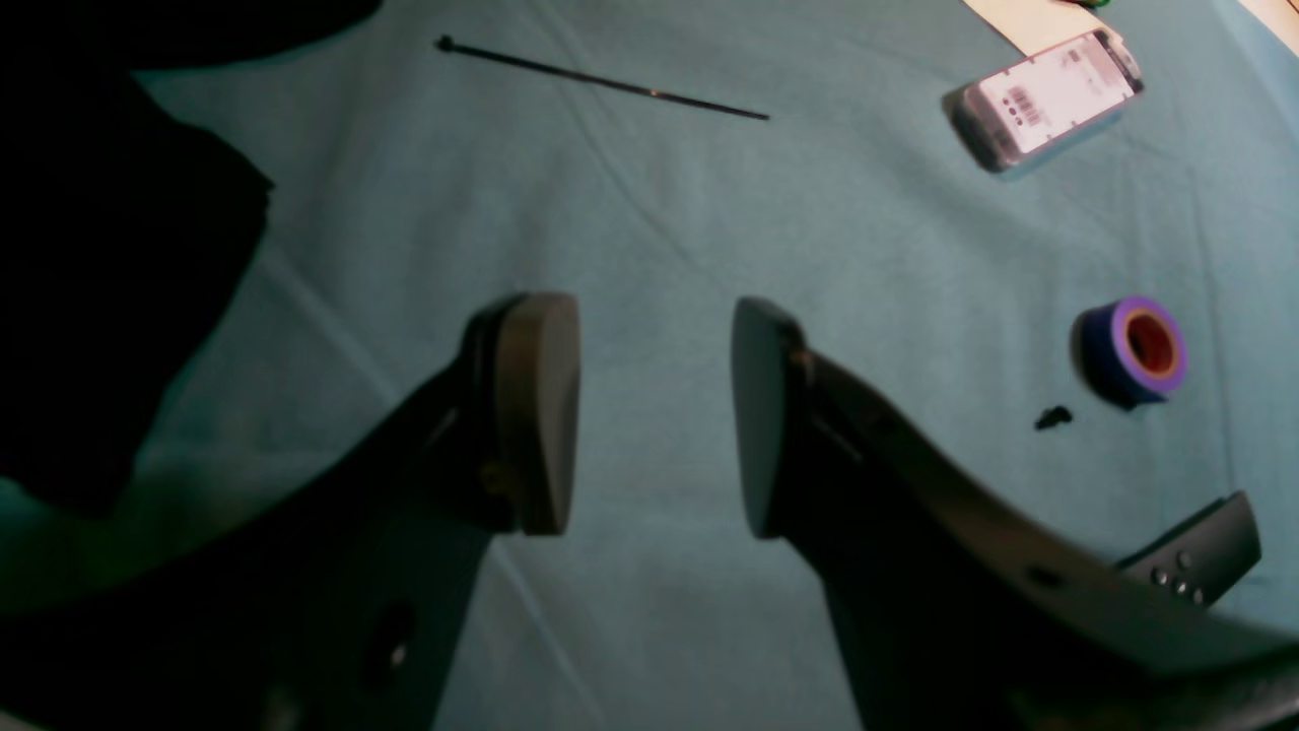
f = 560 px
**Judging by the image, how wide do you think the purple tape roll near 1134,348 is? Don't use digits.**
Five centimetres

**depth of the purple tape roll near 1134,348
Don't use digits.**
Twenty-nine centimetres

